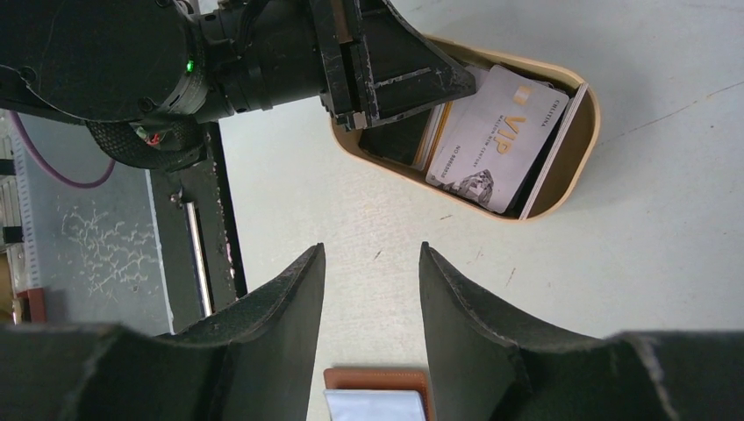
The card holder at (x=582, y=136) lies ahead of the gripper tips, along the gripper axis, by 100 mm.
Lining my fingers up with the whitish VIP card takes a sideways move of 85 mm right.
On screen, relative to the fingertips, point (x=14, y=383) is lower.
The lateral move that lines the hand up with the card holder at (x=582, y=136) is 129 mm right.
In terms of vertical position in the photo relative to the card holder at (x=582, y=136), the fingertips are further down.
